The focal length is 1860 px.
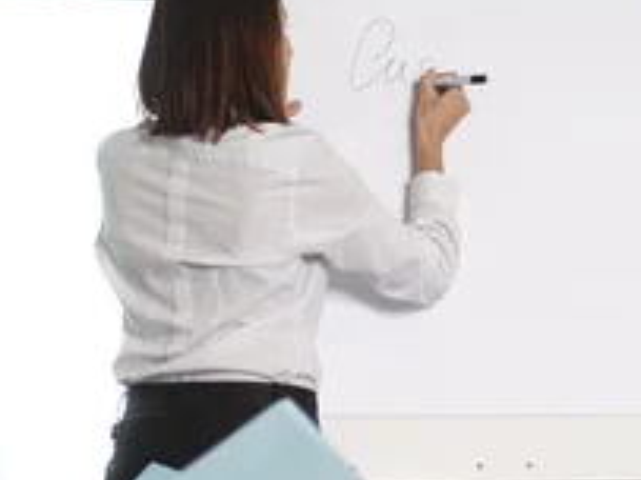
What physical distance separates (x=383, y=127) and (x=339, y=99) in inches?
3.3

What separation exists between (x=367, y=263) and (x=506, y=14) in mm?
673

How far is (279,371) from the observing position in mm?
2434

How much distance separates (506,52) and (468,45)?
6cm

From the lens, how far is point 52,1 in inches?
161

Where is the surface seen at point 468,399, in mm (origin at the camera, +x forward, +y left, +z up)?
(2803, -224, -242)

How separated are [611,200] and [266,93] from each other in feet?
2.31

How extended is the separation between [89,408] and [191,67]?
1556 mm

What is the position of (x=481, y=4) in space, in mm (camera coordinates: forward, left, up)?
(3053, -265, 388)

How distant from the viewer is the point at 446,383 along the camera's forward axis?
2.81 metres

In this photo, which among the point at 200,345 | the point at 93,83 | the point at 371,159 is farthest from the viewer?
the point at 93,83

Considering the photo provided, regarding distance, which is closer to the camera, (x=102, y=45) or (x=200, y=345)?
(x=200, y=345)

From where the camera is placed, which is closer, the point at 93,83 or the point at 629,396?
the point at 629,396

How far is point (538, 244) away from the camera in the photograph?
9.53 feet

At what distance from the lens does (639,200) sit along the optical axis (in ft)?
9.66

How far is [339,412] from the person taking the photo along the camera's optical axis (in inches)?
110

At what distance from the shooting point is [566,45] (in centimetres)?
304

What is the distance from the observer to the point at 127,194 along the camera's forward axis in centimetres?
254

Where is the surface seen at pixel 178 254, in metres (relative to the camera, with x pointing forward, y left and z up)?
(2.48, 0.19, -0.02)

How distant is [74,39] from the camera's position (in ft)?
13.3

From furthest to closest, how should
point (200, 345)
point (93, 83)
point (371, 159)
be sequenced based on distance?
point (93, 83)
point (371, 159)
point (200, 345)

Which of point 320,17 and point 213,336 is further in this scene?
point 320,17

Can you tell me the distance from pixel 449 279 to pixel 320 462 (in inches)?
74.4
